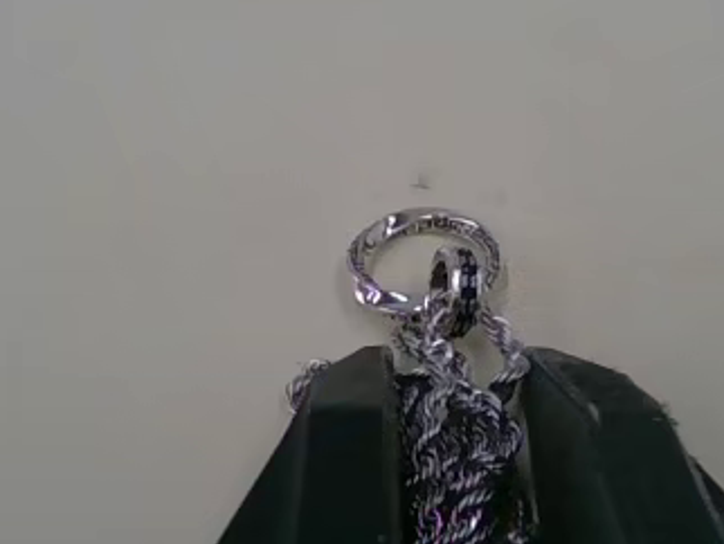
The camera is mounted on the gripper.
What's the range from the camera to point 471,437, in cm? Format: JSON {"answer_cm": 9.2}
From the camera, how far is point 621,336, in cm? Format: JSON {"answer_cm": 9.2}
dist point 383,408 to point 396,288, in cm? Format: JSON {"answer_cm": 2.6}
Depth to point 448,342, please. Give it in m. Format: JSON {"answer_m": 0.099}
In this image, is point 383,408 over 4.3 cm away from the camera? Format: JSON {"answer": true}
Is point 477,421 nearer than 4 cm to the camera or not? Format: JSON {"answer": false}
